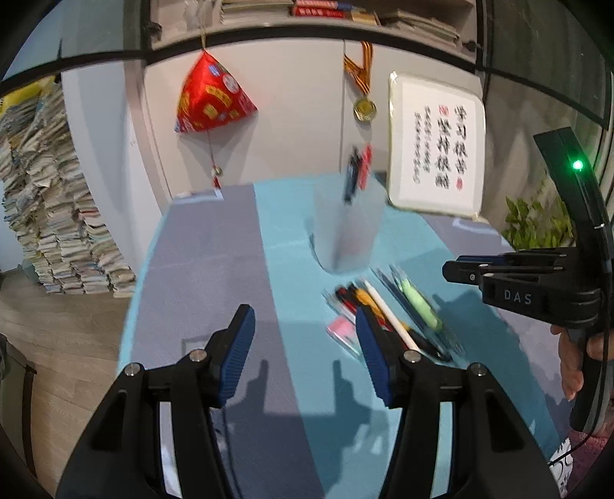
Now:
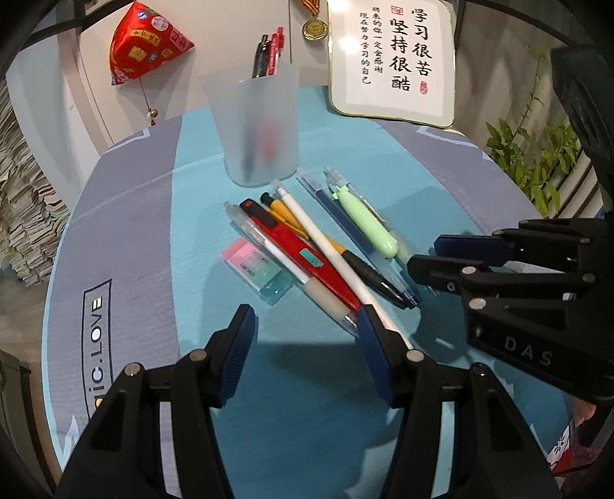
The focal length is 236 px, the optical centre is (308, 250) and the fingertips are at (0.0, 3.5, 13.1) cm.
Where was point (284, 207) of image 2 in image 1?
[368, 296]
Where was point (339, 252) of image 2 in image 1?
[406, 329]
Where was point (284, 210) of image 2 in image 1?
[367, 298]
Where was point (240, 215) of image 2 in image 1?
[337, 300]
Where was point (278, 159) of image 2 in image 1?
[361, 257]
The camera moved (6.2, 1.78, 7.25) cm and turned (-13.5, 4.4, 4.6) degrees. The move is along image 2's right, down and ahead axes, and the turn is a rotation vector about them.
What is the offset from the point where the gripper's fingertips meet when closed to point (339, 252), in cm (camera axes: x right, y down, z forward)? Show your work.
In image 1: (406, 329)
Lens distortion: too large to triangulate
Depth by eye ≈ 15.0 cm
Right of the camera = (x - centre x) · depth / focal length = (339 - 308) · 15.0 / 236 = 2.0 cm
Down from the camera = (y - centre y) · depth / focal length = (252 - 250) · 15.0 / 236 = 0.1 cm
Offset = (right, down, depth) - fingertips = (2.0, 0.1, 15.0) - (0.0, 3.5, 13.1) = (2.0, -3.4, 1.9) cm
Is that point where the fingertips would close? no
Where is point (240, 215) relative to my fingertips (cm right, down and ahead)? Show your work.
In image 1: (337, 300)
Lens distortion: small
Corrected for the turn = (337, 300) rotated by (13.5, -4.4, -4.6) degrees = (320, 242)
Shift in x = 320 - 240 = 80 px
Pixels from centre = 320 - 308 = 12 px
Depth = (focal length · move right - pixels from centre · move ahead) / shift = (236 · 6.2 - 12 · 7.25) / 80 = (1463.2 - 87) / 80 = 1376.2 / 80 = 17.2 cm
Right of the camera ≈ -5.1 cm
Down from the camera ≈ -2.6 cm
Offset = (right, down, depth) - fingertips = (-5.1, -2.6, 17.2) - (0.0, 3.5, 13.1) = (-5.1, -6.1, 4.1) cm
Is that point where the fingertips would close? no
